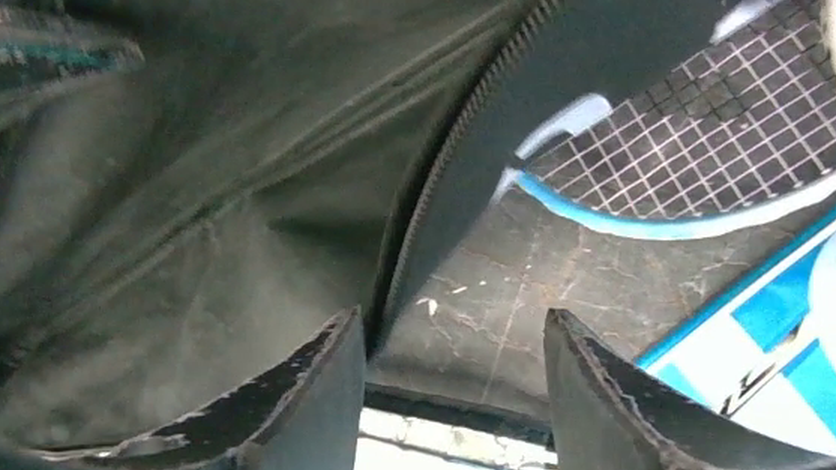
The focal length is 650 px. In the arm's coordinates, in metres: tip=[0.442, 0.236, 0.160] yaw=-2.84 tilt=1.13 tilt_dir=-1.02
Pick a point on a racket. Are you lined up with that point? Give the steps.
Racket: pixel (742, 141)
Where the gripper would land if it went straight down: (603, 342)
Gap right in the image: about 0.056 m
Gap up in the image: about 0.077 m
Image right, in the arm's axes = (cos(yaw), sin(yaw)) = (cos(-2.84), sin(-2.84)) = (-0.955, -0.297)
Image up, in the arm's axes = (-sin(yaw), cos(yaw)) = (0.297, -0.955)
Move = gap right * image right + gap up * image up = 0.056 * (-0.955, -0.297) + 0.077 * (0.297, -0.955) = (-0.031, -0.090) m
Target = tip + move = (0.442, 0.236) + (-0.031, -0.090) = (0.411, 0.146) m
Length of the move = sqrt((-0.031)^2 + (-0.090)^2) = 0.095 m
Lined up (within 0.02 m)? 0.095 >= 0.02, so no
